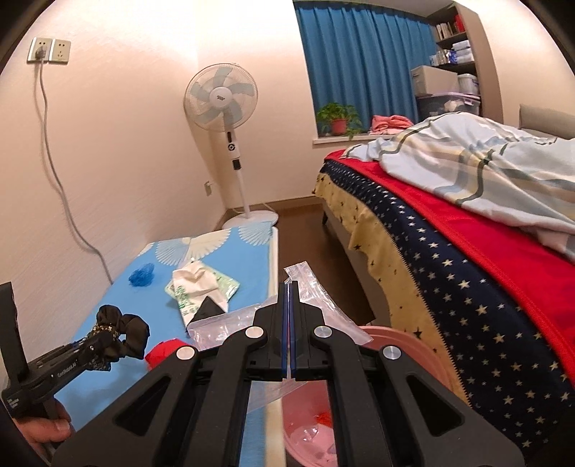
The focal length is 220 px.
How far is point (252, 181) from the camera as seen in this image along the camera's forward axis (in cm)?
161.4

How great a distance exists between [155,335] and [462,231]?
52.7 cm

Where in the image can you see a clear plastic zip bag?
(215, 327)

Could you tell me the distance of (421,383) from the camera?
4.8cm

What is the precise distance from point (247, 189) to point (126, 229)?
3.728 feet

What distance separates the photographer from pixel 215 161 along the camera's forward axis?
1.536m

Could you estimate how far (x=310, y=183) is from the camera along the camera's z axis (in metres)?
1.651

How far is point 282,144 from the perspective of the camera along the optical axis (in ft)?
4.941

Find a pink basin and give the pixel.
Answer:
(413, 359)

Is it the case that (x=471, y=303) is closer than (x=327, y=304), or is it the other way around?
(x=327, y=304)

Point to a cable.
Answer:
[58,179]

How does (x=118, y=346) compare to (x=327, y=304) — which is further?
(x=118, y=346)

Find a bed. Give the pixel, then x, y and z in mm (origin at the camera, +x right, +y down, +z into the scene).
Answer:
(467, 269), at (213, 40, 195)

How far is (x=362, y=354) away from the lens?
71 mm

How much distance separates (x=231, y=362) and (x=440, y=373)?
0.326 m

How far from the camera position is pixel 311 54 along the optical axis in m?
1.640

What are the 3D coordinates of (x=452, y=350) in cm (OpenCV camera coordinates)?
(21.8, 15.1, 20.0)

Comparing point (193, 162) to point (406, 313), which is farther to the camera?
point (193, 162)

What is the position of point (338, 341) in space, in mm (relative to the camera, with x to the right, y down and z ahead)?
(19, 38, 72)

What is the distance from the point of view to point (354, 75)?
69.17 inches

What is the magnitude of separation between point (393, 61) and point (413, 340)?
263.9 centimetres

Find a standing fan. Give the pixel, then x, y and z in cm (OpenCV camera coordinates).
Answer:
(220, 96), at (-37.3, -77.7, 101.4)

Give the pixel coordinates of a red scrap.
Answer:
(164, 352)
